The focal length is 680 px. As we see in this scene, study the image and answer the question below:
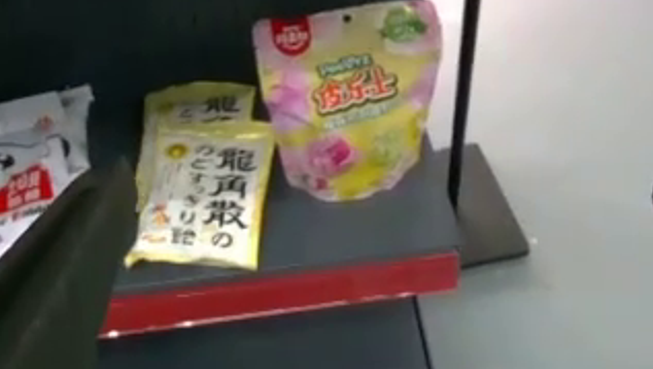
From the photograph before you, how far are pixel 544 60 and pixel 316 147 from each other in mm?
1189

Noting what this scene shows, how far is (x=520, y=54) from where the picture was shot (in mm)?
1699

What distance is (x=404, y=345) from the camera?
1039mm

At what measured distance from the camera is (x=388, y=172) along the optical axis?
0.71 meters

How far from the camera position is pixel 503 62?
168.1 centimetres

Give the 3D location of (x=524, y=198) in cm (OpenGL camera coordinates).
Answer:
(41.2, -3.2, -139.2)

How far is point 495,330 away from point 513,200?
331 millimetres

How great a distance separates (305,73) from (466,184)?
0.81m

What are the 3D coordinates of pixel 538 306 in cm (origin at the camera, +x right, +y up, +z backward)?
(38.1, -21.8, -119.6)

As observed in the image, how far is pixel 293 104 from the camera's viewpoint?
636 millimetres

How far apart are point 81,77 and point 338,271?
404mm

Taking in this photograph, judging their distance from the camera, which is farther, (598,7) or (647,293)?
(598,7)

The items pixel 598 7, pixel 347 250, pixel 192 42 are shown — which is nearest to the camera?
pixel 347 250

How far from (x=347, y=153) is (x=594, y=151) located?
1.03m

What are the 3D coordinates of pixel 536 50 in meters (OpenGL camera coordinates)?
(0.532, 0.334, -1.702)

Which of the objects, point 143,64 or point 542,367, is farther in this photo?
point 542,367

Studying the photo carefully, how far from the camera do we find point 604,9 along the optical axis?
1.79m

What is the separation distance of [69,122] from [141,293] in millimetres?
239

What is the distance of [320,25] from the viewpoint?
1.972 feet

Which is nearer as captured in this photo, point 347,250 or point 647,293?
point 347,250

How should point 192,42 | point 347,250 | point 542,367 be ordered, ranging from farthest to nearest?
point 542,367 → point 192,42 → point 347,250

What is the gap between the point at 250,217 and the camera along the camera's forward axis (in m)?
0.69

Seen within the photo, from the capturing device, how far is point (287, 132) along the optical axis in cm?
66.2
